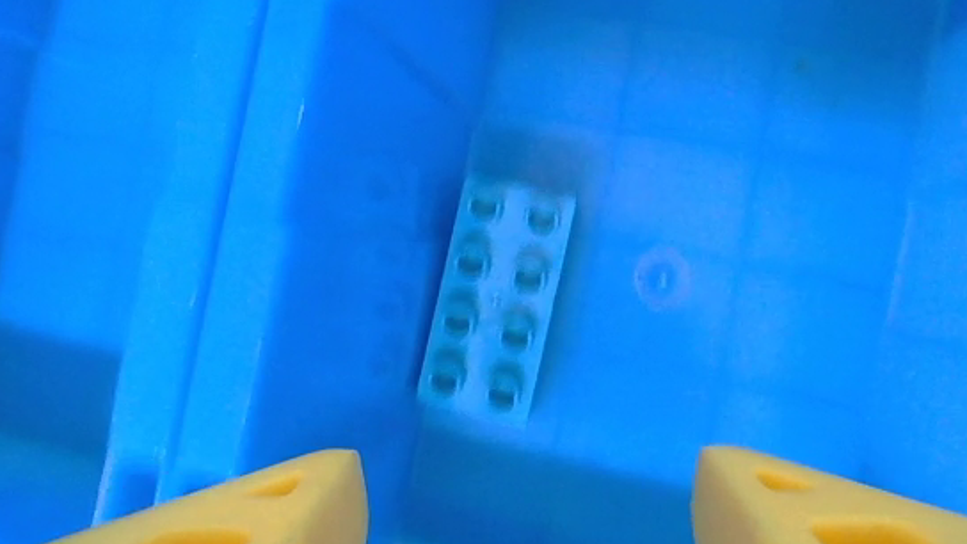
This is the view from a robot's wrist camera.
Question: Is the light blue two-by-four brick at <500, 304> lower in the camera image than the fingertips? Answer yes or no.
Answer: no

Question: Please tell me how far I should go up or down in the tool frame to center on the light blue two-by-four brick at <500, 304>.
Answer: down: 1.3 in

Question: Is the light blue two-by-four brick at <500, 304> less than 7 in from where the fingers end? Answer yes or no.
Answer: yes

